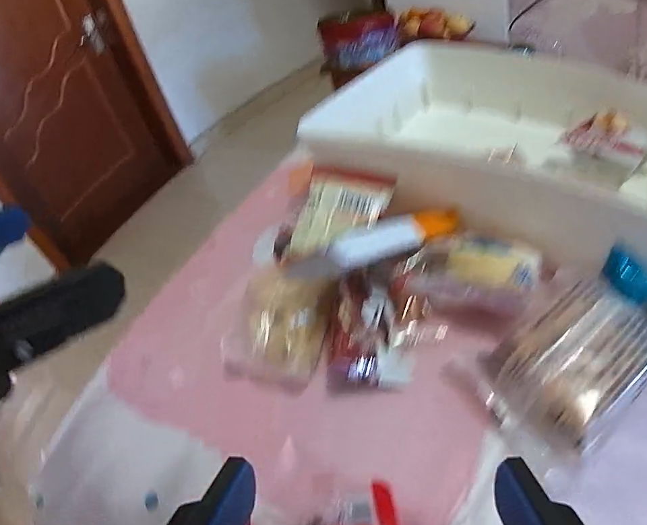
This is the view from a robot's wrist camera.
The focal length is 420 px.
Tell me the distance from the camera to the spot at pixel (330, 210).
~30.6 cm.
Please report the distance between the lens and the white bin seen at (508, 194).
~24.5 cm.
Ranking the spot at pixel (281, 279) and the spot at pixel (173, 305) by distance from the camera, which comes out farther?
The spot at pixel (173, 305).
